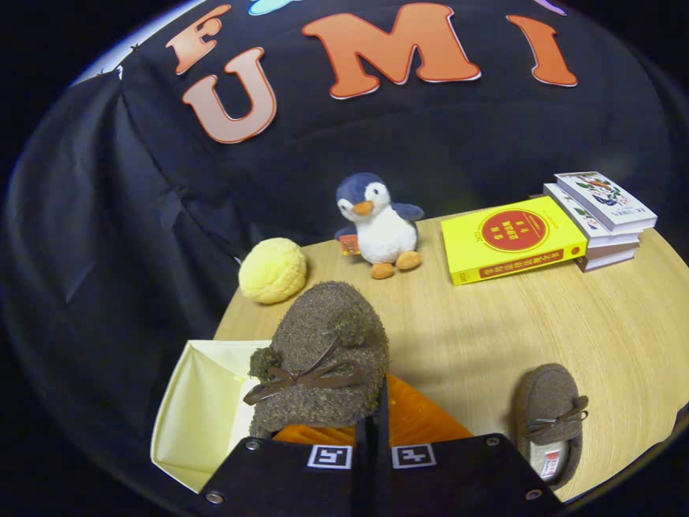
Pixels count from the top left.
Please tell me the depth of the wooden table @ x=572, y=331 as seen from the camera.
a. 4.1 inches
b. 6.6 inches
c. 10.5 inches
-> c
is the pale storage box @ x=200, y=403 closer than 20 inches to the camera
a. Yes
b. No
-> a
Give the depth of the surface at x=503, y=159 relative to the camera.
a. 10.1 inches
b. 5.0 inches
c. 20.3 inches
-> c
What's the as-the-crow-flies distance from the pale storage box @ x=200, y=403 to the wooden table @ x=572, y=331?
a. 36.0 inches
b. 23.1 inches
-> b
